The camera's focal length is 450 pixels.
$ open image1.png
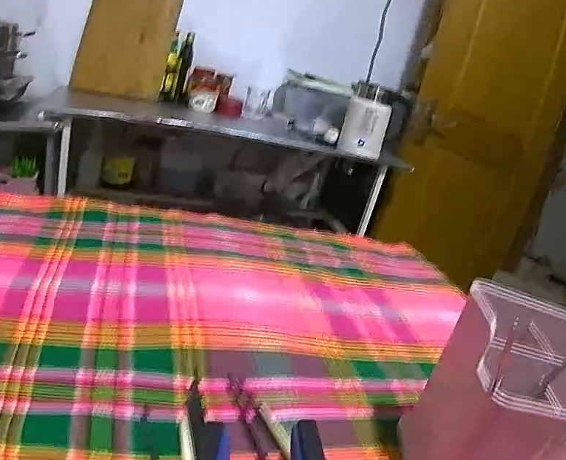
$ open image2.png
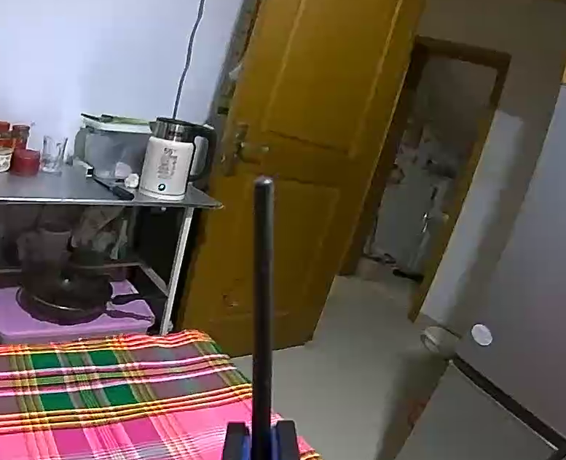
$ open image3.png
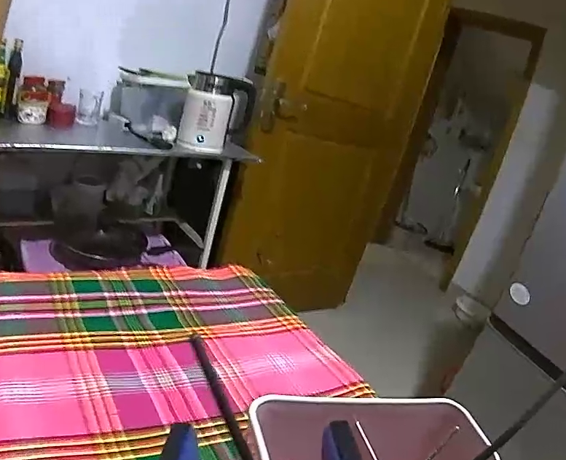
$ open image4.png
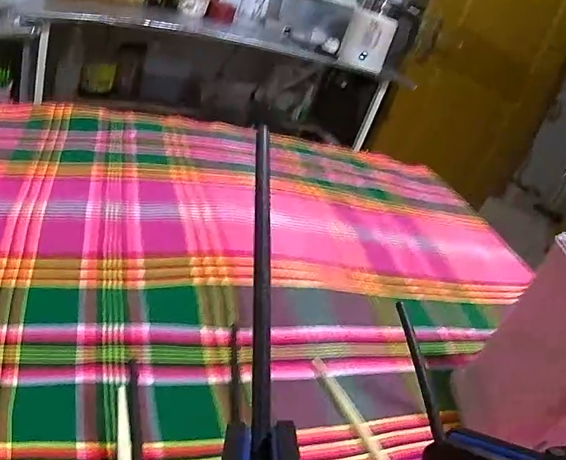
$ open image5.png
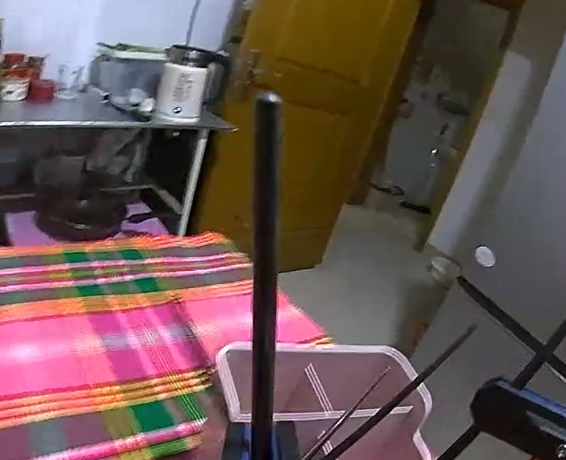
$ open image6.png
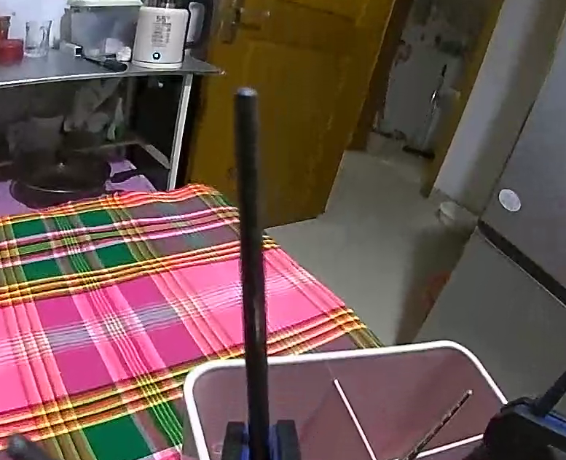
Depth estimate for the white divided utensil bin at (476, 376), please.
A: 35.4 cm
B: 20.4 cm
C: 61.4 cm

B

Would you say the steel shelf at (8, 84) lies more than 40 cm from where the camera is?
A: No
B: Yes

B

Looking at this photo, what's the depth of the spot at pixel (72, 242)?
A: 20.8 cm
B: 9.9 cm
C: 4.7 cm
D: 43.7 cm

D

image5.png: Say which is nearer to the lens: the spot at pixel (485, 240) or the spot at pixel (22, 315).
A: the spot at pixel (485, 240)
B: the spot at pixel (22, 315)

B

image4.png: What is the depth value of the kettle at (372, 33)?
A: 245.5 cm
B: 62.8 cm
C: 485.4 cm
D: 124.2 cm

D

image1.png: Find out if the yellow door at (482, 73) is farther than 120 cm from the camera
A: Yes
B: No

A

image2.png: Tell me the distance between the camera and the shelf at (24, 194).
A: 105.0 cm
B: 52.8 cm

A

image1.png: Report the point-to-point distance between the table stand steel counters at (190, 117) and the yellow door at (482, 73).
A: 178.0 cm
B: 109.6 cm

B

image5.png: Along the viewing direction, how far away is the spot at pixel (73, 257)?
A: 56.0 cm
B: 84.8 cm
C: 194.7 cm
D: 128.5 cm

A

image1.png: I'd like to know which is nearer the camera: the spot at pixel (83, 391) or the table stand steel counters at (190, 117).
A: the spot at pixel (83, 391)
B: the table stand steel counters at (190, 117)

A

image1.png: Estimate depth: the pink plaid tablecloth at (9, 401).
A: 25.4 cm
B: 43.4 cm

A

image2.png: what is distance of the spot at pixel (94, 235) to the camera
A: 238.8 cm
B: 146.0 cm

B

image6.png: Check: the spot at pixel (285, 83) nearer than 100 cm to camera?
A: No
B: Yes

A

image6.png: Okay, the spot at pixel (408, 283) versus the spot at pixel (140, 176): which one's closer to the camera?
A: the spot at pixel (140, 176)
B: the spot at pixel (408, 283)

A

